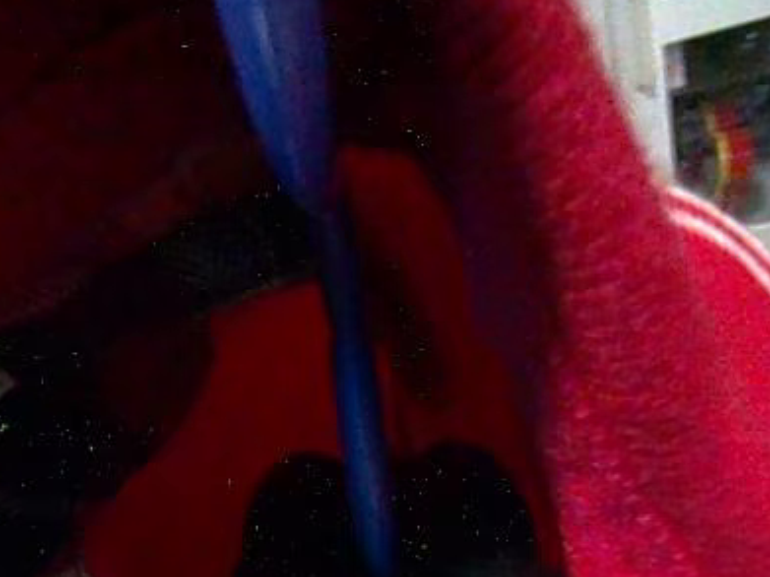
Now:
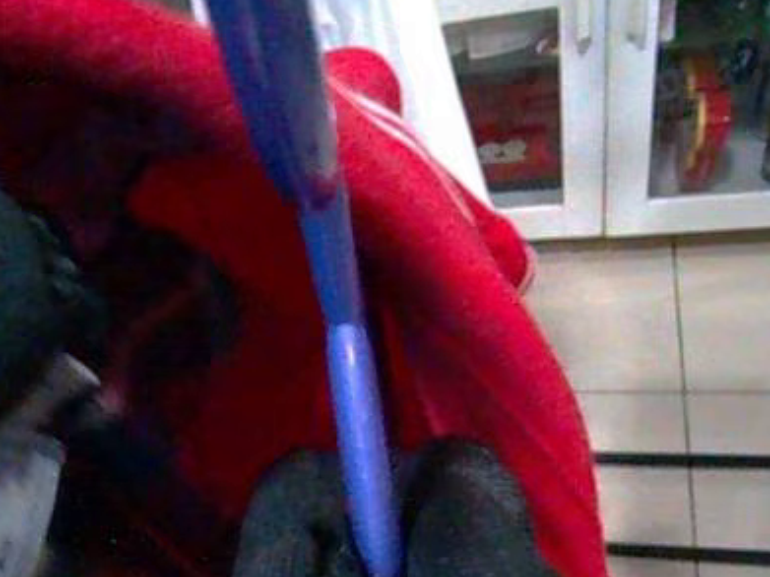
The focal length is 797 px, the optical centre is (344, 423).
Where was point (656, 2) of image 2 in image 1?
[661, 54]
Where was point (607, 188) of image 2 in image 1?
hidden
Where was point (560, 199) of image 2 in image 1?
hidden
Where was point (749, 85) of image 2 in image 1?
out of view
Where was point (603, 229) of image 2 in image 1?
hidden
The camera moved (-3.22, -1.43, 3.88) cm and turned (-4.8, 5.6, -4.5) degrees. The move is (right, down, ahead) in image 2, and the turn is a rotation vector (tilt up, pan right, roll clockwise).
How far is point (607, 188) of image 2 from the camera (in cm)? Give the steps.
In image 1: hidden, so can't triangulate
Depth ≈ 109.6 cm
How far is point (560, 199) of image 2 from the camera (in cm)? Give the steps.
In image 1: hidden, so can't triangulate
Depth ≈ 114.0 cm
